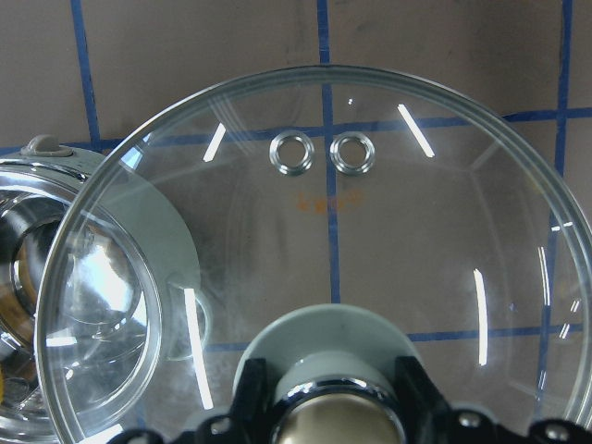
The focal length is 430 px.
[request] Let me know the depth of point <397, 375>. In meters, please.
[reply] Approximately 0.141 meters.
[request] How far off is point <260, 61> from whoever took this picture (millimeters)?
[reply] Approximately 424 millimeters.
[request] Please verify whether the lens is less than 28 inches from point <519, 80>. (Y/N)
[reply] Y.
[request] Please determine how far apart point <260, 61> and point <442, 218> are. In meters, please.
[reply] Approximately 0.236 meters.
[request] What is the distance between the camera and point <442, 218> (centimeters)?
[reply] Approximately 41.2 centimeters.
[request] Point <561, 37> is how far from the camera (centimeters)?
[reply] Approximately 41.3 centimeters.
